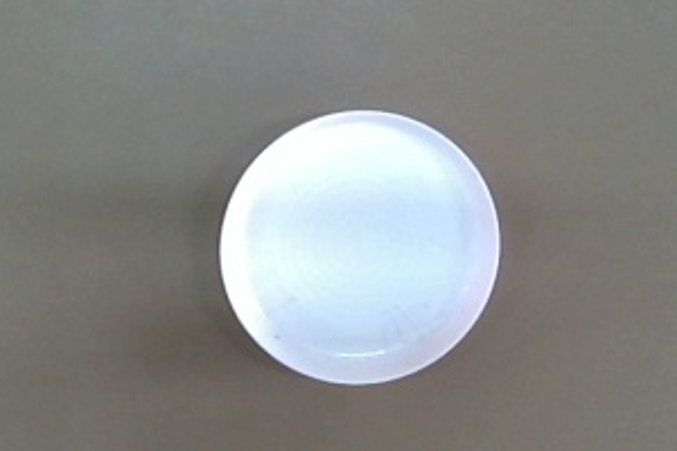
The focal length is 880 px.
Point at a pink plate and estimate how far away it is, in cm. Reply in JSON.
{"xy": [359, 251], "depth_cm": 59.4}
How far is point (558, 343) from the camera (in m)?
0.618
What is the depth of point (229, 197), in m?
0.585
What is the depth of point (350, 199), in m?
0.587
